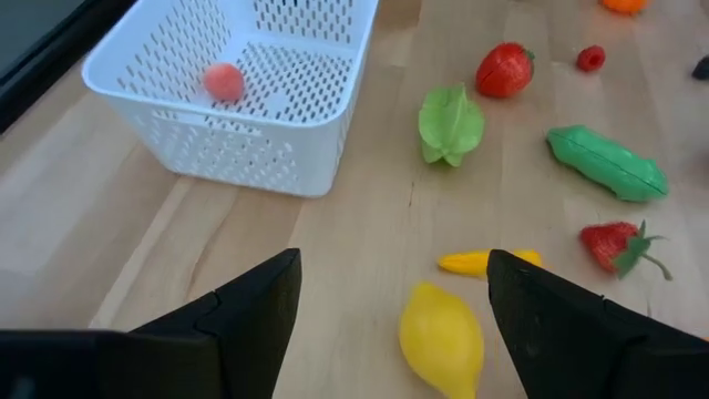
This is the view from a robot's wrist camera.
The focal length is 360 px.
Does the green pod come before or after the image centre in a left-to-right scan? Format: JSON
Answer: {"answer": "after"}
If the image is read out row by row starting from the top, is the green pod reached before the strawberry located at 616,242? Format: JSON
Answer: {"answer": "yes"}
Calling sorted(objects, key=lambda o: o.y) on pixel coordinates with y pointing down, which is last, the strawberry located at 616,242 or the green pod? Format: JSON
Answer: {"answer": "the strawberry"}
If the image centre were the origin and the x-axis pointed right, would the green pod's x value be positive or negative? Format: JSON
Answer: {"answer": "positive"}
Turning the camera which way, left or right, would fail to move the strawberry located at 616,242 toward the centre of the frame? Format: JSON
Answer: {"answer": "left"}
